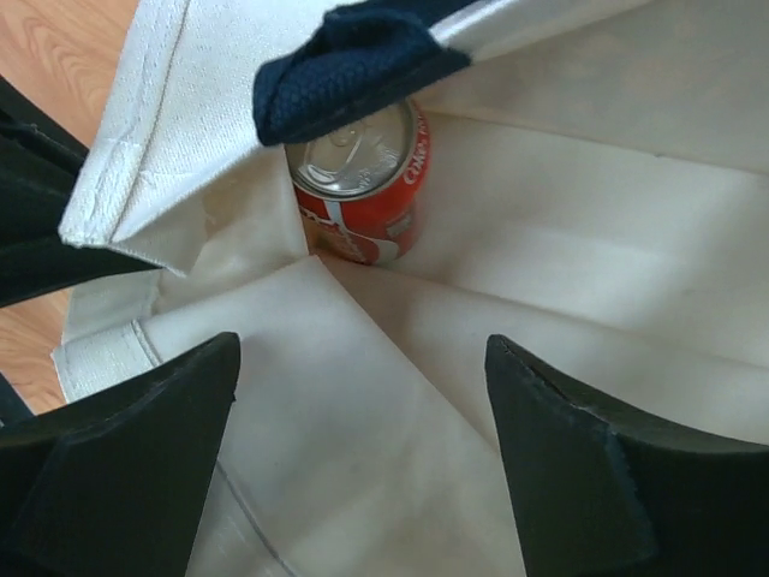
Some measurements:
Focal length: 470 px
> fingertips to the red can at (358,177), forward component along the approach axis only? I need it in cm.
5.8
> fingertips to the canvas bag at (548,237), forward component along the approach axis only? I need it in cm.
11.5
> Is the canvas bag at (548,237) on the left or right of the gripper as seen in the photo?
right
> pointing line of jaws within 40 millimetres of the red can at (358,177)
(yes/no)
yes
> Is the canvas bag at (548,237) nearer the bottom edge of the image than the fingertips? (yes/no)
no
